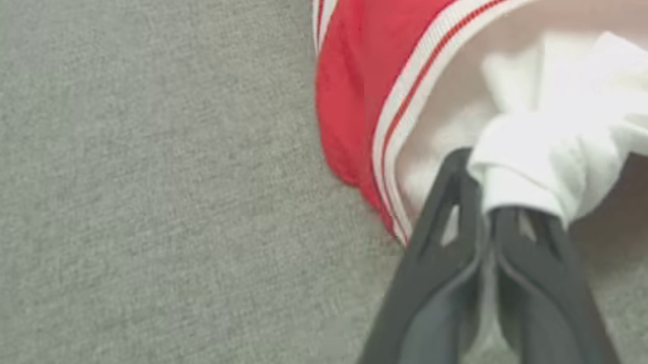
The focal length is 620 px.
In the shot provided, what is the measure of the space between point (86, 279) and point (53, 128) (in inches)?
2.82

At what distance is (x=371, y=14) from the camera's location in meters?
0.17

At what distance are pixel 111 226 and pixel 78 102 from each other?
2.61 inches

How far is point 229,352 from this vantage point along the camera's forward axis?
17.3cm

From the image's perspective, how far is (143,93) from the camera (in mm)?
246

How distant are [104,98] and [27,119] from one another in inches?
1.12

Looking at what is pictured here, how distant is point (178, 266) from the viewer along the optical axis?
193 mm

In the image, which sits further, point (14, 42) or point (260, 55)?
point (14, 42)

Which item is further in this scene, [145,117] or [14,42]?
[14,42]

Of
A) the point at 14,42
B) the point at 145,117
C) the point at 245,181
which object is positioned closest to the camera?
the point at 245,181

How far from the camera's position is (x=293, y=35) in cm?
25.0

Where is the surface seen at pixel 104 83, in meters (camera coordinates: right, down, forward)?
(-0.082, -0.039, 0.255)

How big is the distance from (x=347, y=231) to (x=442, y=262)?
107mm

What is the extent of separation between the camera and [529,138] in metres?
0.09

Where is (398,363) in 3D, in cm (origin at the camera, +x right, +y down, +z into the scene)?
(0.8, 2.0, 6.8)

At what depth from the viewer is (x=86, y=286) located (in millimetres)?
196

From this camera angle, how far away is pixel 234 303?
0.18 metres

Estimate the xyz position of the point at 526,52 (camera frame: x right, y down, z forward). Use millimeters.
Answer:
(44, -29, 127)

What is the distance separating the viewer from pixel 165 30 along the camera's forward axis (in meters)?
0.27

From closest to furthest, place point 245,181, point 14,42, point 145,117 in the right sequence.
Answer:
point 245,181 < point 145,117 < point 14,42

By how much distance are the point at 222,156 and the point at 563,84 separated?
12.6 centimetres
